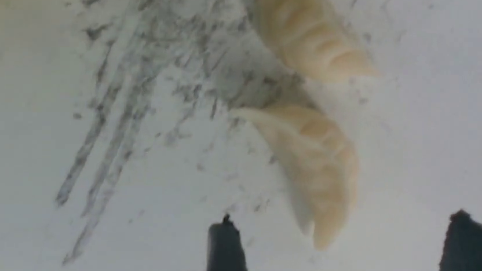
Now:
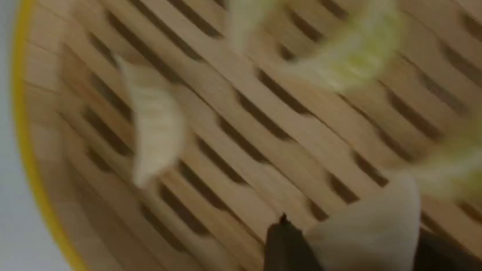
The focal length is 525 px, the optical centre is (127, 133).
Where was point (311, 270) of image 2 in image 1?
on the gripper
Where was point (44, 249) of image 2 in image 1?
out of view
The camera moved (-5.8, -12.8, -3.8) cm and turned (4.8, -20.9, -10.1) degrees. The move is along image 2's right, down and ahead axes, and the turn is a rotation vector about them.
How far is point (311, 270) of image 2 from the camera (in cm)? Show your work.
Match in image 1: it moves with the camera, so can't triangulate
Depth by eye ~ 9.5 cm
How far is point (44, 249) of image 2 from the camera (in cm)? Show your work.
Match in image 1: out of view, so can't triangulate
Depth by eye ~ 29.3 cm
